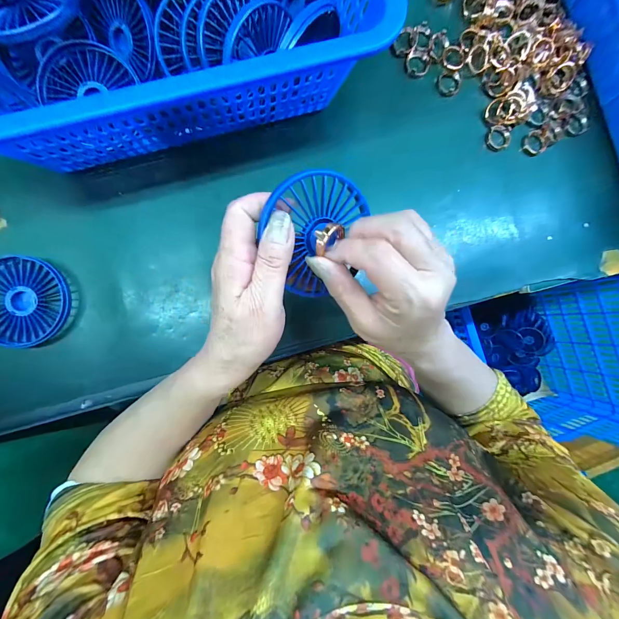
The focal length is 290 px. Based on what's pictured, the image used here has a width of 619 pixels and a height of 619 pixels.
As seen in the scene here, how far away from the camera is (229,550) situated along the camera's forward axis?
0.16 metres

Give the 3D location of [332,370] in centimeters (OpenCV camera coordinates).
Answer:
(2.8, 7.5, 35.7)

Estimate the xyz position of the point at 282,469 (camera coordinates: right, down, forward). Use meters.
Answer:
(-0.019, 0.114, 0.207)

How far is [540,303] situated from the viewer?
98.8 cm

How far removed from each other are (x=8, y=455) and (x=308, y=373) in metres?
0.41

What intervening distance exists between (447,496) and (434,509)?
14 millimetres

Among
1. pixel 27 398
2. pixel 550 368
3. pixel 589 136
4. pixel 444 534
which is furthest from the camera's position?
pixel 550 368

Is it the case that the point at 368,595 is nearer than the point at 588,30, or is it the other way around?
the point at 368,595

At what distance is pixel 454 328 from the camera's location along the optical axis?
78.5 cm

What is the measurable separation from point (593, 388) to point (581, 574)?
1.08m

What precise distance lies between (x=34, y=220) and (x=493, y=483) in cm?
47.0

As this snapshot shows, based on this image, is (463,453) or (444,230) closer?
(463,453)

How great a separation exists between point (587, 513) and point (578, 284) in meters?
0.91

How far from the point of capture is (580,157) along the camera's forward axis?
34.3 cm

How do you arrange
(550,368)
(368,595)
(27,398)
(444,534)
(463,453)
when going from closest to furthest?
(368,595) → (444,534) → (463,453) → (27,398) → (550,368)

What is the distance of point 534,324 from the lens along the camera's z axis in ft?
3.25

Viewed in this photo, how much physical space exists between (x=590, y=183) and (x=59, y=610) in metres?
0.59

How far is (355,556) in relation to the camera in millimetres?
155

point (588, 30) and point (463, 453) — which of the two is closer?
point (463, 453)

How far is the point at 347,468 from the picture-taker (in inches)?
8.11

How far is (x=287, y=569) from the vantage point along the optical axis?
5.90 inches

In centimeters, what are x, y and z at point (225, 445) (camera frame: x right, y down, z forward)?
(-6.4, 10.3, 22.0)

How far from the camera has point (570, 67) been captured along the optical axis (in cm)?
32.4
